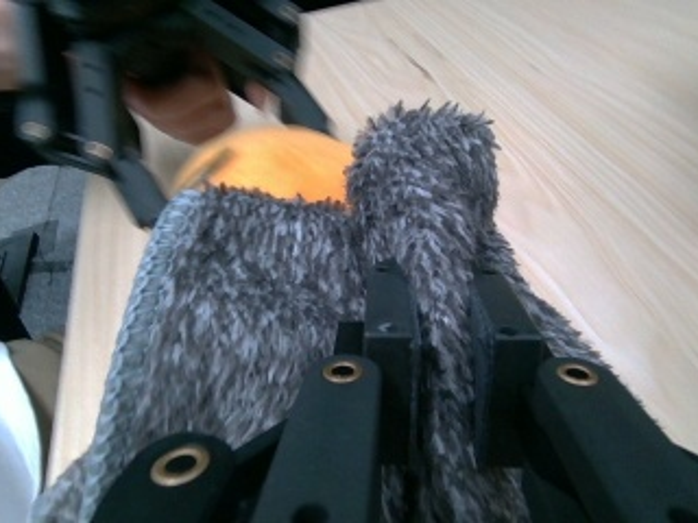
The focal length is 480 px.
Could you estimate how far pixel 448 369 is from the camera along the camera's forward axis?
0.267 feet

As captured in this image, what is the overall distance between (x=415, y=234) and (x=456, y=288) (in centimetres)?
1.5

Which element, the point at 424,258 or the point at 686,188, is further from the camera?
the point at 686,188

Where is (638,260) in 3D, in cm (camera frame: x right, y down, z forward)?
(14.2, -0.1, 22.3)

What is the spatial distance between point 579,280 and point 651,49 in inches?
10.85

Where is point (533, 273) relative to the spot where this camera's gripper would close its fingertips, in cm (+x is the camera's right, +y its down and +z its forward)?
(7.3, -0.1, 11.5)

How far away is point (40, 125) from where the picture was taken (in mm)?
174

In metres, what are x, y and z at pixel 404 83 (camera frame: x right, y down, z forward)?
(0.045, -0.142, 0.377)

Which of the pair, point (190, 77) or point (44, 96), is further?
point (190, 77)

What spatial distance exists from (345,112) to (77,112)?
205mm

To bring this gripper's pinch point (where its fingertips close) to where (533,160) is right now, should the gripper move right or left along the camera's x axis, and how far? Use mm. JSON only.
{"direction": "right", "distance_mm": 98}

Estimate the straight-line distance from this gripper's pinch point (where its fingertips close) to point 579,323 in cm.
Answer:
12.7

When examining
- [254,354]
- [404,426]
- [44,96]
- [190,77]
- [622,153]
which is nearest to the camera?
[404,426]

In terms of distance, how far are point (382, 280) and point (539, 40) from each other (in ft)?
1.329

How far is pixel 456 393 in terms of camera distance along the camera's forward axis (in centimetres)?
8.0

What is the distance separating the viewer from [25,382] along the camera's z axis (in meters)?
0.305

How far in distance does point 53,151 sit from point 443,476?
174 mm

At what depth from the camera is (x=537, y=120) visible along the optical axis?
317 millimetres

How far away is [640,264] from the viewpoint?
0.723 feet

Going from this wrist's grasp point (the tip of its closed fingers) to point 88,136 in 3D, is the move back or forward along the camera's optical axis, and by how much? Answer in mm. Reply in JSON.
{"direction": "forward", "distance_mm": 64}

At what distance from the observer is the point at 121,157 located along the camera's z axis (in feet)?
0.570

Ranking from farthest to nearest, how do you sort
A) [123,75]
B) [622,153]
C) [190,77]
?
[622,153], [190,77], [123,75]

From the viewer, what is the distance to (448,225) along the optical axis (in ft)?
0.321

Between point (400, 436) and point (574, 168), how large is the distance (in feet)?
0.831

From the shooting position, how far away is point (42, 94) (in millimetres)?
177

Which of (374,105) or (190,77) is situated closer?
(190,77)

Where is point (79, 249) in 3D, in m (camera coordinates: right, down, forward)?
(-0.154, -0.007, 0.283)
